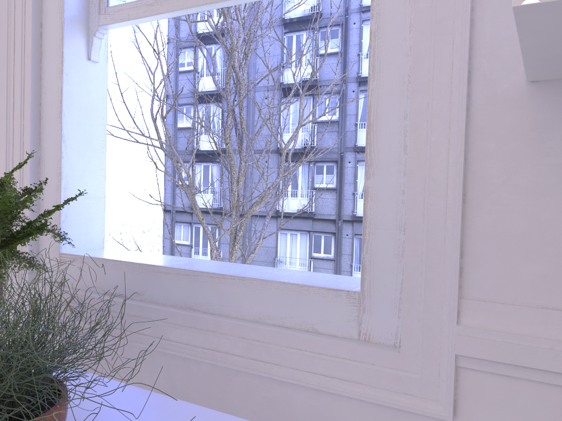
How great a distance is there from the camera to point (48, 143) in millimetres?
1597

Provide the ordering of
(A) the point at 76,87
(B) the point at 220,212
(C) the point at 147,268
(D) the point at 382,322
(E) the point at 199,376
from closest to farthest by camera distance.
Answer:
(D) the point at 382,322 → (E) the point at 199,376 → (C) the point at 147,268 → (A) the point at 76,87 → (B) the point at 220,212

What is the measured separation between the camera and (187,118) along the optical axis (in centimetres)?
553

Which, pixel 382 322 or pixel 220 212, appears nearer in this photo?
pixel 382 322

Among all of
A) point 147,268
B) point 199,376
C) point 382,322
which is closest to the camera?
point 382,322

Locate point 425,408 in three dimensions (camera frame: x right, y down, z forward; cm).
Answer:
(29, 39, 97)

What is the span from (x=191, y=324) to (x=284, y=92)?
3951 mm

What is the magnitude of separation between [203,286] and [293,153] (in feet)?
12.1

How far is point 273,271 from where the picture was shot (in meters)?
1.32

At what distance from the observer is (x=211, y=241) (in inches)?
123

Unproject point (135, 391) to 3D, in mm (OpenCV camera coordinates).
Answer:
(-286, 357, 958)

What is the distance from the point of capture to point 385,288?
1.05 metres

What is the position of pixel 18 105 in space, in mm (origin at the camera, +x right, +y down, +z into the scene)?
(-864, -346, 1601)

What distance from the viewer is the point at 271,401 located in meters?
1.15

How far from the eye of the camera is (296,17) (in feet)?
15.9

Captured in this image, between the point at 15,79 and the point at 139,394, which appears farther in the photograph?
the point at 15,79

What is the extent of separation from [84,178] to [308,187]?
3.30 m

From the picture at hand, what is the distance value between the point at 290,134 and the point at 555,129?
13.4 feet

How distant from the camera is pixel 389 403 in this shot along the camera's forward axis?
3.27 feet

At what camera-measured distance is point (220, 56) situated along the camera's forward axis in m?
5.29

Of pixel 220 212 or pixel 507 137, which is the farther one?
pixel 220 212

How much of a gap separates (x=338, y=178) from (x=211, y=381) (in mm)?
3562

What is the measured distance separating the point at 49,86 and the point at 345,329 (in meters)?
1.23
